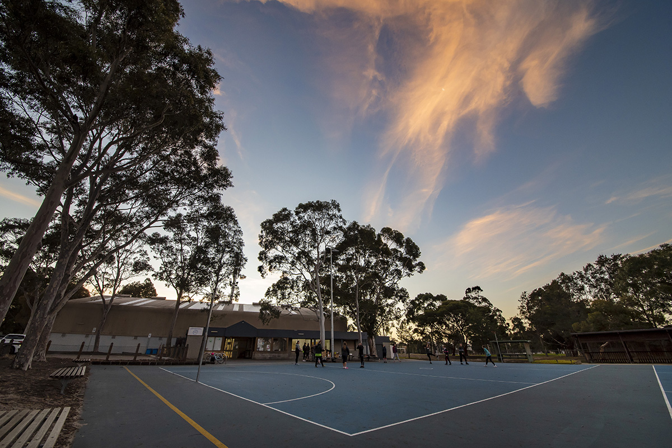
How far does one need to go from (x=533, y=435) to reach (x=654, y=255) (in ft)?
160

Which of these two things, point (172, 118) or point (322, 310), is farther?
point (322, 310)

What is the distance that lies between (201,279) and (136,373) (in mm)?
16807

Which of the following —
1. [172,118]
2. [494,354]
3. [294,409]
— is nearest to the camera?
[294,409]

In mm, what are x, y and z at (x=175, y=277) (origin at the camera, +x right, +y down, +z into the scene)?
(-18026, 6040, 30234)

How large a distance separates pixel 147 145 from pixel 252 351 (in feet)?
91.7

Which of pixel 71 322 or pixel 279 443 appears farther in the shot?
pixel 71 322

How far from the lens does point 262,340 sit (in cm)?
3394

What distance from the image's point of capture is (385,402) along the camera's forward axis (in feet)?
23.3

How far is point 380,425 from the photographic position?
4977mm

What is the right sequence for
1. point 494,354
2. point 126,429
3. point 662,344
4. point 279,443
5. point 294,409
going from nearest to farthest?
point 279,443 < point 126,429 < point 294,409 < point 662,344 < point 494,354

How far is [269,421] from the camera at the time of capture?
5.15 metres

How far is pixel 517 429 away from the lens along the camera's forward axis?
15.3ft

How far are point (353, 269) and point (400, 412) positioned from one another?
28.3 m

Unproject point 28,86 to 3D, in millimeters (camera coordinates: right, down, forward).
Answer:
(-12556, -5631, 11000)

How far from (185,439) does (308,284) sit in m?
27.2

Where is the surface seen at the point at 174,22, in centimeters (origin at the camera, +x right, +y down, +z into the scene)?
(-605, -757, 1008)

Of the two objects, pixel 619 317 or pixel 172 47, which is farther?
pixel 619 317

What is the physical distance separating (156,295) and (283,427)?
6319 centimetres

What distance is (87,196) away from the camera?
746 inches

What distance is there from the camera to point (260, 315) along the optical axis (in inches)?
1217

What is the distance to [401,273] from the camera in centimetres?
3550

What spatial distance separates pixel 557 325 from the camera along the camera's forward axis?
5506 cm
